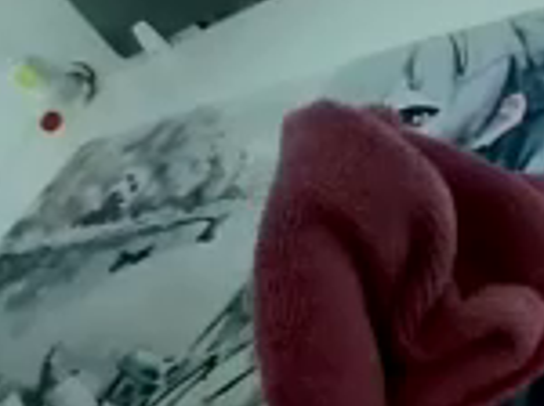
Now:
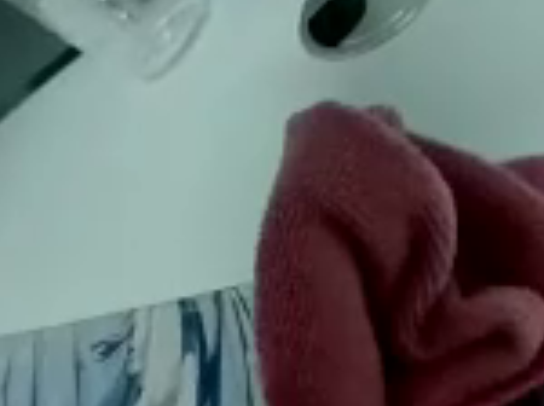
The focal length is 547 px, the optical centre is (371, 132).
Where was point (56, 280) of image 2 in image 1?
[475, 9]
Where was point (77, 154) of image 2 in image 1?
out of view
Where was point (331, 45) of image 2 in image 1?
out of view
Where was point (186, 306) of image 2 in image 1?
out of view
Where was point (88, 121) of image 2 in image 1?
out of view
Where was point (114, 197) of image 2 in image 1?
out of view
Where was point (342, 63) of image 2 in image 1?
out of view
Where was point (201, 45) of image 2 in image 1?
out of view
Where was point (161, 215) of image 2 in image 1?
out of view
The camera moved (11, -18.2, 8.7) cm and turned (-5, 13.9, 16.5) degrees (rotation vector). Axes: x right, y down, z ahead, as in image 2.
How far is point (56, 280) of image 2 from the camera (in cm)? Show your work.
Same point in image 1: (475, 9)
Lens distortion: too large to triangulate
Estimated depth ≈ 24.2 cm
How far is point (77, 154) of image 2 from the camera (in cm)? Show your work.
Same point in image 1: out of view, so can't triangulate
Estimated depth ≈ 30.2 cm
